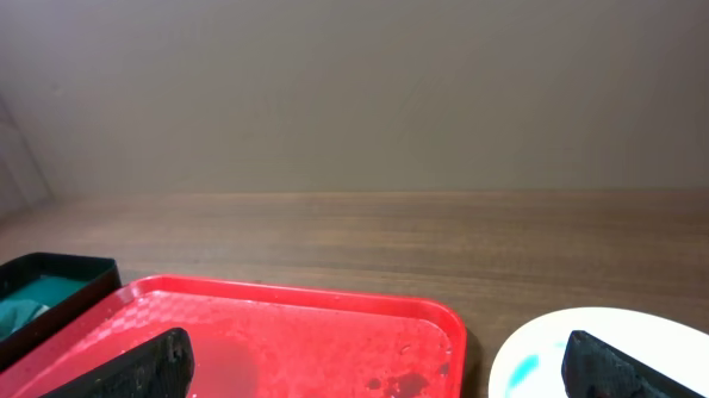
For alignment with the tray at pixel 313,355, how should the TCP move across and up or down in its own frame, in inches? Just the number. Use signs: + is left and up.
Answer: (2.2, -7.4)
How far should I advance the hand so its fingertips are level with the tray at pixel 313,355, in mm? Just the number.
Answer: 180
